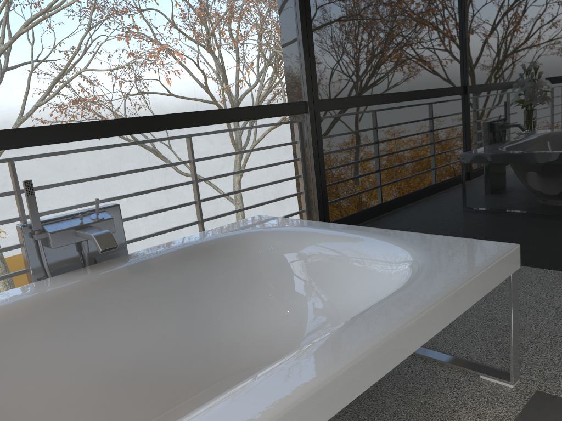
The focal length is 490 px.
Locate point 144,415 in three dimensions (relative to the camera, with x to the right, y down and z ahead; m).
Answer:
(-0.48, 0.73, 1.70)

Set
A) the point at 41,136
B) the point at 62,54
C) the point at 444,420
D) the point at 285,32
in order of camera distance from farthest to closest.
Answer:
1. the point at 285,32
2. the point at 62,54
3. the point at 41,136
4. the point at 444,420

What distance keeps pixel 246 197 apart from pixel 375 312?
390 cm

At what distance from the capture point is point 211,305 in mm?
2066

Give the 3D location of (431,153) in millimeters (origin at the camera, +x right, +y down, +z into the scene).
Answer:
(952, -329, 3086)

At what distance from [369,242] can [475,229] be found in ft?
4.47

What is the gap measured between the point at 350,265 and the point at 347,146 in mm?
1754

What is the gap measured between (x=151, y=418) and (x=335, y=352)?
0.95m

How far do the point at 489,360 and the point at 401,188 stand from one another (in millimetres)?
1584

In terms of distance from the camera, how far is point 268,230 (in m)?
2.24

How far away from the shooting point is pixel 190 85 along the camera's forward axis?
469 centimetres

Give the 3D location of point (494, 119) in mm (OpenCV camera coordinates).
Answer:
(1214, -491, 2764)

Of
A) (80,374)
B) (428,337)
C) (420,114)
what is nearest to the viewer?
(428,337)

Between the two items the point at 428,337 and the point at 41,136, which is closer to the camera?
the point at 428,337

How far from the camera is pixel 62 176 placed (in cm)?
384

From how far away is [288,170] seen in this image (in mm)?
5593

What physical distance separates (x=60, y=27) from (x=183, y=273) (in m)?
2.94

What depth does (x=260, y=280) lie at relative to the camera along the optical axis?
2155mm

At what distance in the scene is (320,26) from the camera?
3488 mm

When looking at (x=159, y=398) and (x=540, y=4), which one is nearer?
(x=159, y=398)

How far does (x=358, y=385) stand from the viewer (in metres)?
1.03

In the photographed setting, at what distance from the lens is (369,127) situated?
3.37m

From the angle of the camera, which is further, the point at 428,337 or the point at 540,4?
the point at 540,4
